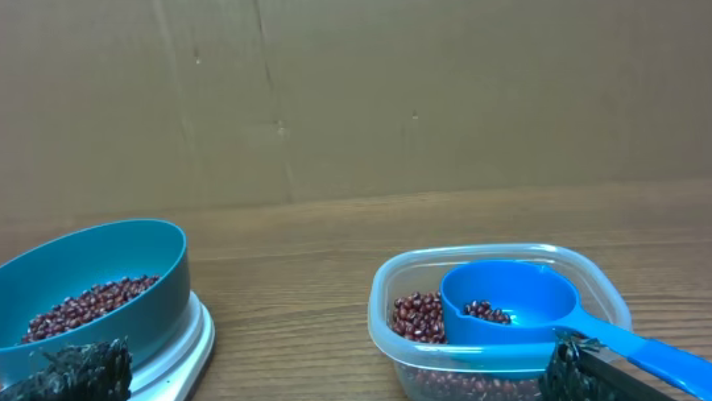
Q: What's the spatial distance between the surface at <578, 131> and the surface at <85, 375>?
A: ~24.4 inches
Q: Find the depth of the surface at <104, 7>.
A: ~22.2 inches
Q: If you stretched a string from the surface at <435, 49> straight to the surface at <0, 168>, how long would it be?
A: ~28.1 inches
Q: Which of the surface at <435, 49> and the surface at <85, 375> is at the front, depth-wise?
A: the surface at <85, 375>
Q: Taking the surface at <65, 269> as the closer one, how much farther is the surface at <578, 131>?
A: ~7.9 inches
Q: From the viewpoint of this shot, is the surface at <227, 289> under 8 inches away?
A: no
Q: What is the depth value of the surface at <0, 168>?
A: ~26.7 inches
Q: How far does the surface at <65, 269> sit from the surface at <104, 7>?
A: ~15.0 inches
